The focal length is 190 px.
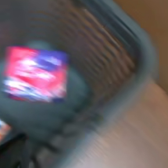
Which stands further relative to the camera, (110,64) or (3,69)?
(3,69)

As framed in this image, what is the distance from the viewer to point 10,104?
0.472m

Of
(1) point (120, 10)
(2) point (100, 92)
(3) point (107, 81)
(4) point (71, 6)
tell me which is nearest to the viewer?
(1) point (120, 10)

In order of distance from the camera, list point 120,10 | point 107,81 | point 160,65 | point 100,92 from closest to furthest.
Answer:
1. point 120,10
2. point 107,81
3. point 100,92
4. point 160,65

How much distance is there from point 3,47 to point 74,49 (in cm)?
15.8

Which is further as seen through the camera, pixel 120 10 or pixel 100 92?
pixel 100 92

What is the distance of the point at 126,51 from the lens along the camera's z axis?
1.062ft

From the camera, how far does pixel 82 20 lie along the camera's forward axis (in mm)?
377

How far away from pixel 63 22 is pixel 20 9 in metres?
0.096

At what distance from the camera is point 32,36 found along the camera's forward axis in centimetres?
47.7

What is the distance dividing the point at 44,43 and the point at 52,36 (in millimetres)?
37

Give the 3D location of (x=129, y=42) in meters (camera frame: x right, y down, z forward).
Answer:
(0.076, -0.069, 0.305)

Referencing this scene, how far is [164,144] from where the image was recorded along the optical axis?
55.6 cm

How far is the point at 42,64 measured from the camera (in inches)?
18.07

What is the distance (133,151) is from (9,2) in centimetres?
47.2

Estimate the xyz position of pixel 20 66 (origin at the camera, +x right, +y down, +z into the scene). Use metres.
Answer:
(-0.146, -0.041, 0.453)

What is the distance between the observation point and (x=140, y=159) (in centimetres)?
52.7

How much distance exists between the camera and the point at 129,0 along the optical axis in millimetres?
493

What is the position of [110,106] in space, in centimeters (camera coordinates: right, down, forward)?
(3.7, 3.0, 26.1)

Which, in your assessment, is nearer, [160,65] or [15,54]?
[15,54]

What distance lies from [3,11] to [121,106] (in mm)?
273

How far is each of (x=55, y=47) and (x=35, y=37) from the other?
66 millimetres

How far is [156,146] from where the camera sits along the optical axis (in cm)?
54.9
